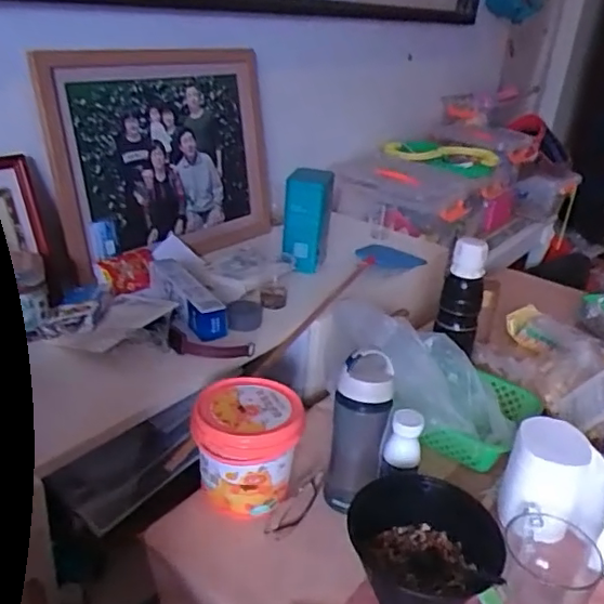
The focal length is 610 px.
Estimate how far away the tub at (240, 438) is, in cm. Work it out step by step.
Edges: (247, 376), (247, 516)
Actual span ≈ 17.7 cm
Span in the image = 516 - 376 = 140 px
Depth = focal length * actual span / span in the image = 610 * 17.7 / 140 = 77.1 cm
